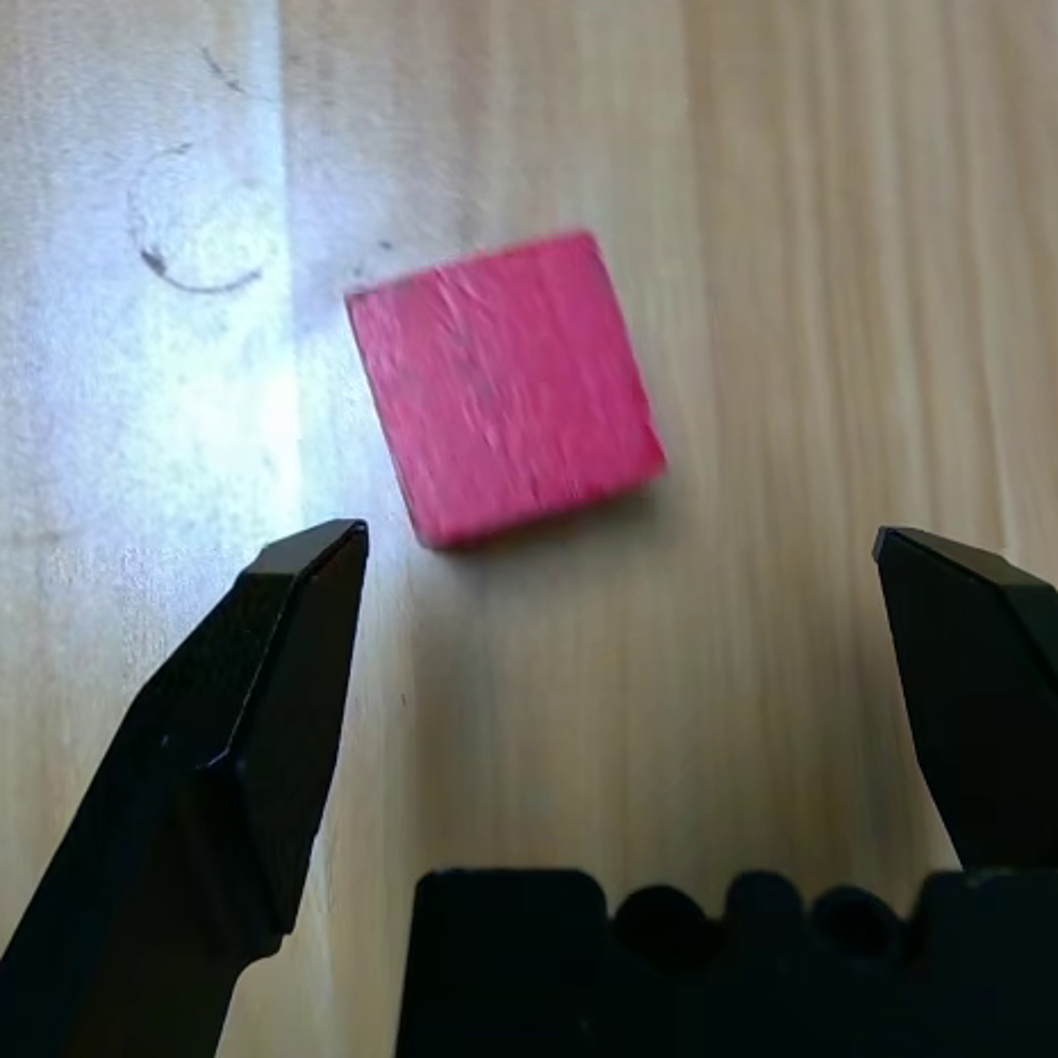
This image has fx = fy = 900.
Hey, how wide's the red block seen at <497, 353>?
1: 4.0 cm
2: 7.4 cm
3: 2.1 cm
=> 1
